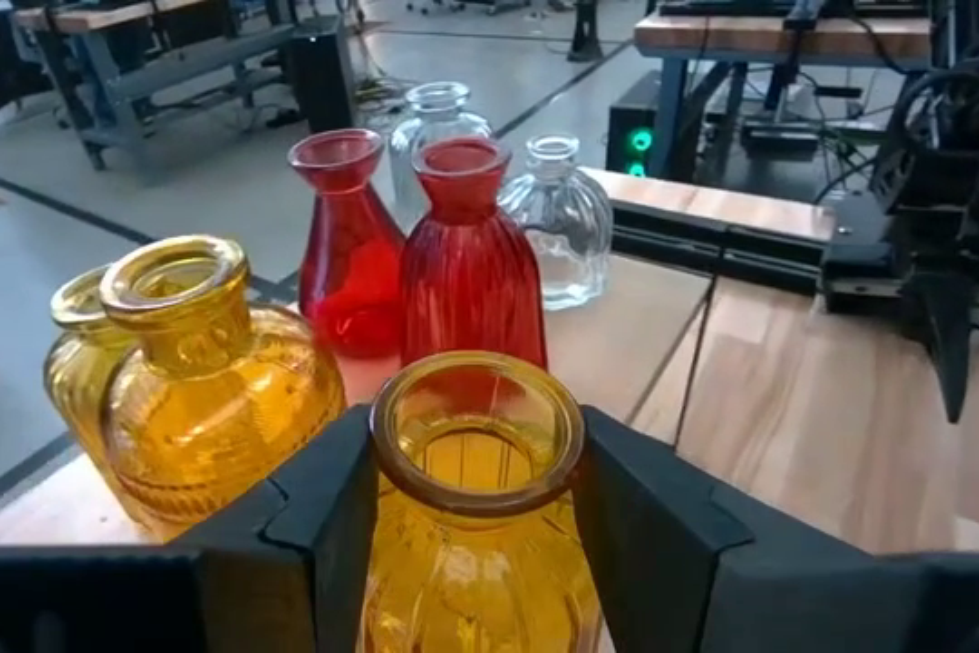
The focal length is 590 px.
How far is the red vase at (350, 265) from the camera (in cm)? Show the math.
Real size ~ 10.4 cm
Edge pixels: (341, 131), (357, 355)
Size in the image = sqrt((357 - 341)**2 + (355 - 131)**2) = 225 px
Distance from the camera = focal length * real size / size in the image = 590 * 10.4 / 225 = 27.3 cm
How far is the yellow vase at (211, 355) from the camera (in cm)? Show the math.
Real size ~ 5.2 cm
Edge pixels: (104, 429), (281, 308)
Size in the image = sqrt((281 - 104)**2 + (429 - 308)**2) = 214 px
Distance from the camera = focal length * real size / size in the image = 590 * 5.2 / 214 = 14.3 cm
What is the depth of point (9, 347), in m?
2.179
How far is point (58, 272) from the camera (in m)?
2.598
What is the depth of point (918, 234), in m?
0.457
